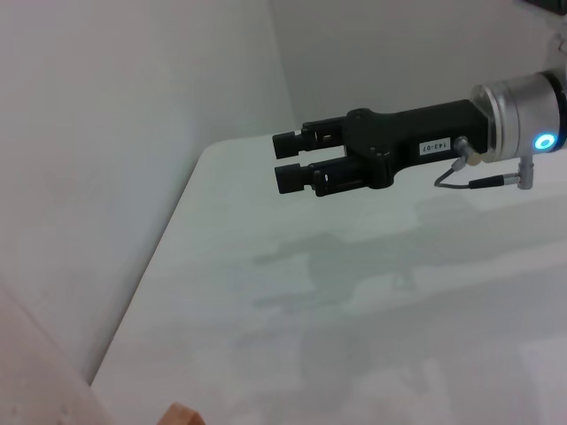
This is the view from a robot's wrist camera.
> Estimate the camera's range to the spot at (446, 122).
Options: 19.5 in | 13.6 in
13.6 in
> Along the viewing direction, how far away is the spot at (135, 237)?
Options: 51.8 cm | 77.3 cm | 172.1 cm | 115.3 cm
51.8 cm
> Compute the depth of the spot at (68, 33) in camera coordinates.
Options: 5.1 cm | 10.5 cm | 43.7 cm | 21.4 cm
43.7 cm
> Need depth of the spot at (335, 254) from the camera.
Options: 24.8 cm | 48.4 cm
48.4 cm
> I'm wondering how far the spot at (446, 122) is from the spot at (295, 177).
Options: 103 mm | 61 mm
103 mm
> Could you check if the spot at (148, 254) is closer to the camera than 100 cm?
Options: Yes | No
Yes
